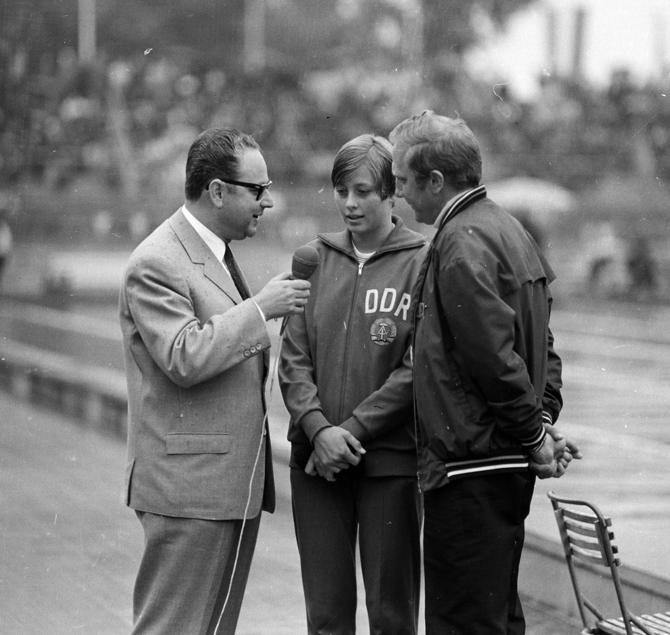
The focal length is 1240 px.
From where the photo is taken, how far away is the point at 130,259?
10.8ft

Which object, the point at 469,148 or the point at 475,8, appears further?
the point at 475,8

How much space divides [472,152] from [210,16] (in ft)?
12.7

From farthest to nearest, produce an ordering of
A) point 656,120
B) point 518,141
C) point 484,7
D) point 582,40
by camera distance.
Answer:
point 518,141 → point 656,120 → point 484,7 → point 582,40

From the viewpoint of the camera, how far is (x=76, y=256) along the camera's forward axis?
1956 cm

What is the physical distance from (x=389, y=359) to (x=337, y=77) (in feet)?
54.3

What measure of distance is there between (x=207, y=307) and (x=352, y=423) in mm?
517

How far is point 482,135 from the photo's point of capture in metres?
25.5

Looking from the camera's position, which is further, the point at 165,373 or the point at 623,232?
the point at 623,232

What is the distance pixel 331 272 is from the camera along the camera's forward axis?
3.61 metres

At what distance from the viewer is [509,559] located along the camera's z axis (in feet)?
10.7

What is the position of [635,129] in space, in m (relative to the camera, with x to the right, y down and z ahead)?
(6.09, -3.81, 25.20)

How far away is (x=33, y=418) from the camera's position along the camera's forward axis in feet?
36.4

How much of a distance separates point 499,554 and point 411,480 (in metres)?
0.38

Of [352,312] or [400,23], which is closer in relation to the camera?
[352,312]

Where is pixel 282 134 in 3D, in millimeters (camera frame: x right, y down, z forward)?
(-872, -3018, 20539)

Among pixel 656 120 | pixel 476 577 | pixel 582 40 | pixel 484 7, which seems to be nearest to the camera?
pixel 476 577

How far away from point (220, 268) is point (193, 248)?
0.32ft

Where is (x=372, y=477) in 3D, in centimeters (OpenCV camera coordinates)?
(11, 45, 352)

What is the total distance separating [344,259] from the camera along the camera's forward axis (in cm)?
361

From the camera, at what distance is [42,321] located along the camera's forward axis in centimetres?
1902

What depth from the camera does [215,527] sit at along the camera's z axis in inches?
132

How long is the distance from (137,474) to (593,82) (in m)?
25.3
